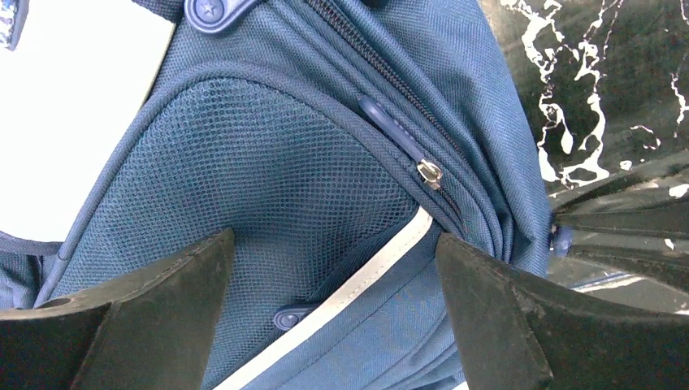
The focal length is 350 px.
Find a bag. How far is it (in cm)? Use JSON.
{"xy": [328, 134], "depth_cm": 12.9}
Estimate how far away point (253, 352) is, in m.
0.17
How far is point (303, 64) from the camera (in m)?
0.12
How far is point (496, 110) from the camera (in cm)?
13.4
